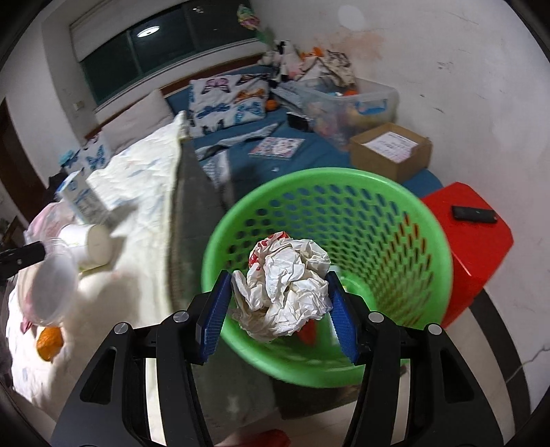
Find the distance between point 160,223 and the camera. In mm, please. 231 mm.
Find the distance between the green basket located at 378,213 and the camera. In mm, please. 281 mm.
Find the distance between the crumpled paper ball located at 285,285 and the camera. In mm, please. 100 mm.
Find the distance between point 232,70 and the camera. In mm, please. 1350 mm.
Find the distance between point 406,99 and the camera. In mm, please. 606 mm.
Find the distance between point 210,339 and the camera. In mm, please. 71 mm.
